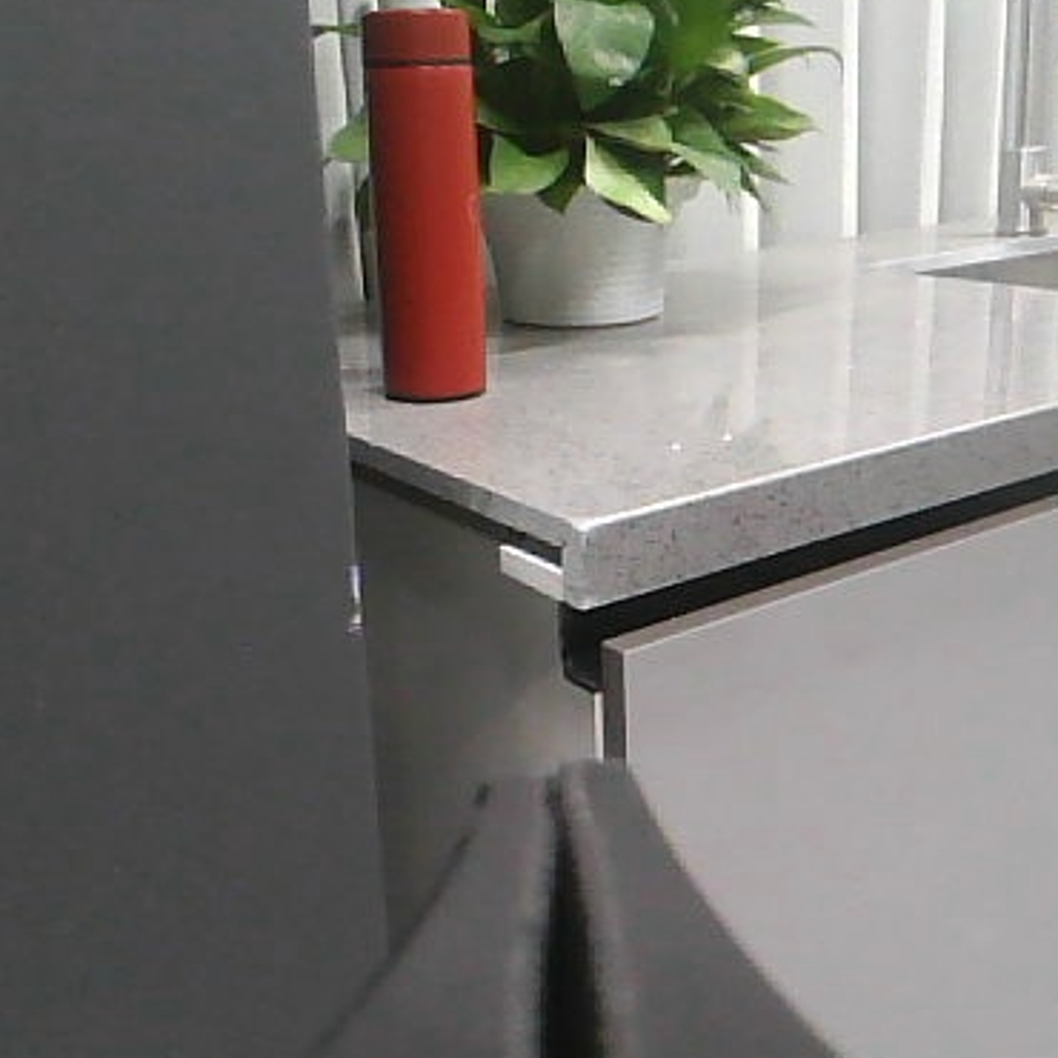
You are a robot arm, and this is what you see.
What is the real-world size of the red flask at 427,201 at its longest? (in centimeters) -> It comes to about 24.2 centimeters.
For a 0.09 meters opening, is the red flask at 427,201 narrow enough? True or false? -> true
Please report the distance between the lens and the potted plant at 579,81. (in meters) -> It's about 1.003 meters away.
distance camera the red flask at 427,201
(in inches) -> Roughly 34.4 inches.
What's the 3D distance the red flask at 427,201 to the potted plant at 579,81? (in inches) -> Somewhere around 7.7 inches.
